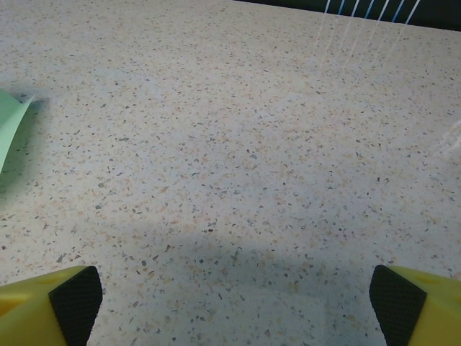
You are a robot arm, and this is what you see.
- Hey, is the paper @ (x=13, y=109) within 38 centimetres of your fingertips right now?
- Yes
